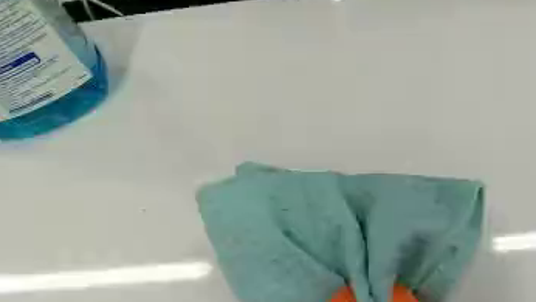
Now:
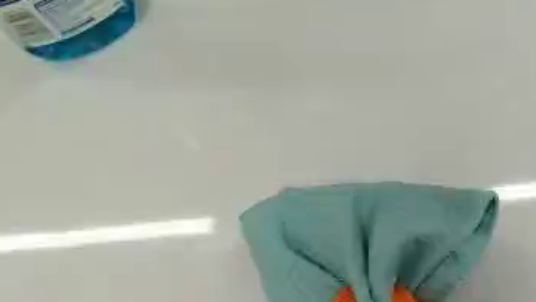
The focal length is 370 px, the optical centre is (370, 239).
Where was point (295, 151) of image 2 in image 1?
hidden
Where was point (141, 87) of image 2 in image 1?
[102, 177]
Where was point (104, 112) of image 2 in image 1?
[51, 207]
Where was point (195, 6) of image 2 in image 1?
[179, 80]
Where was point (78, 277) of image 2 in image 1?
out of view
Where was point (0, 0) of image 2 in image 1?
out of view
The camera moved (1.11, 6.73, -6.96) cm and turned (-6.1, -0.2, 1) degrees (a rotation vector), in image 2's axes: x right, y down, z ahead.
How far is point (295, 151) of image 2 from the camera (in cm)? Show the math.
In image 1: hidden, so can't triangulate
Estimated depth: about 29.6 cm
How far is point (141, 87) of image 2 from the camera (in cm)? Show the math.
In image 1: (102, 177)
Lens distortion: small
With the camera's turn undone = (102, 177) rotated by (6.1, 0.2, -1) degrees = (96, 141)
Shift in y = 141 - 87 = 54 px
Pixels from centre = 141 - 239 = -98 px
Depth = (focal length * move down - pixels from centre * move ahead) / shift = (370 * 6.73 - (-98) * (-6.96)) / 54 = (2490.1 - 682.08) / 54 = 1808.02 / 54 = 33.5 cm
